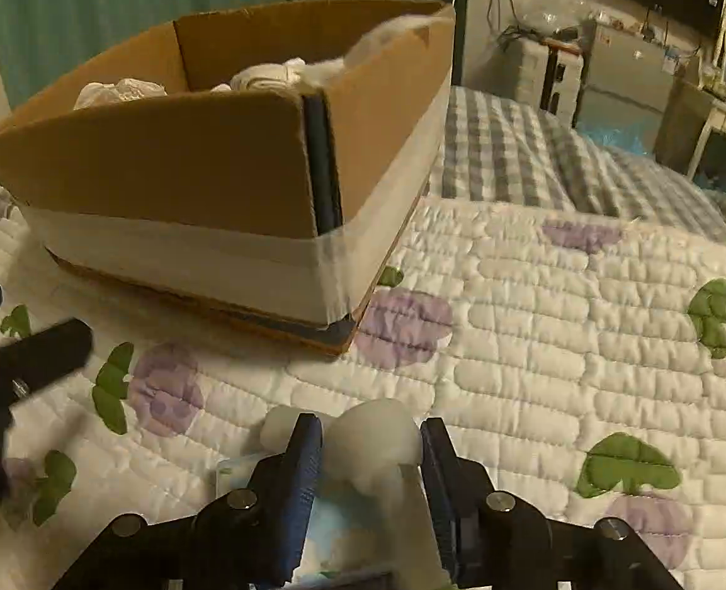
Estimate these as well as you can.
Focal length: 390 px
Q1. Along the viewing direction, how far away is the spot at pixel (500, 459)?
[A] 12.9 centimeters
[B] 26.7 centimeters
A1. A

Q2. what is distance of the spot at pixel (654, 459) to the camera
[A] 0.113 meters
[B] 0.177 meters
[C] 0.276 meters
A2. A

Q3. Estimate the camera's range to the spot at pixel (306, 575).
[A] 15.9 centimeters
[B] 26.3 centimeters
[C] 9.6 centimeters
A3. C

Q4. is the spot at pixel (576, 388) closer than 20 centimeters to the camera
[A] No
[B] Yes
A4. B

